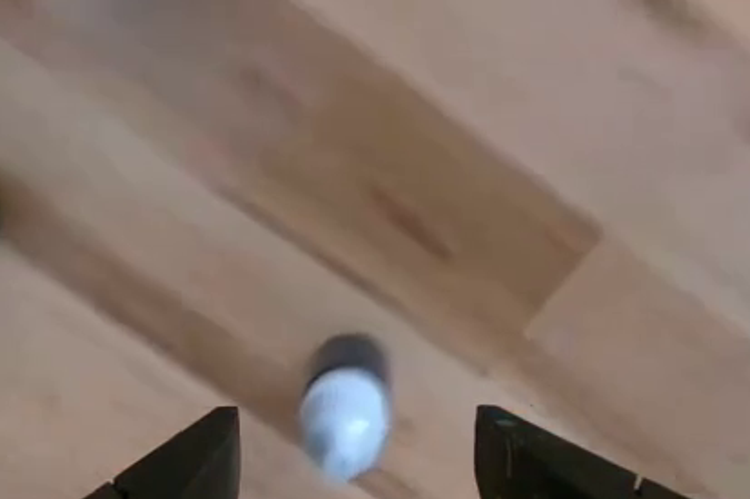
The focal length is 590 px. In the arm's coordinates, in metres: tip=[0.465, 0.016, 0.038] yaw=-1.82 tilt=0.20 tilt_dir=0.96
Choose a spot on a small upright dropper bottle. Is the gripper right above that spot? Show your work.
Small upright dropper bottle: pixel (342, 403)
Going straight down, the gripper lands at: (364, 426)
Offset right in the image ~ -0.004 m
Offset up in the image ~ 0.003 m
Image right, in the arm's axes = (cos(yaw), sin(yaw)) = (cos(-1.82), sin(-1.82)) = (-0.247, -0.969)
Image up, in the arm's axes = (-sin(yaw), cos(yaw)) = (0.969, -0.247)
Move = offset right * image right + offset up * image up = -0.004 * (-0.247, -0.969) + 0.003 * (0.969, -0.247) = (0.004, 0.003) m
New position = tip + move = (0.465, 0.016) + (0.004, 0.003) = (0.469, 0.019) m
Length of the move = sqrt(0.004**2 + 0.003**2) = 0.005 m
Lined up (within 0.02 m)? 0.005 < 0.02, so yes
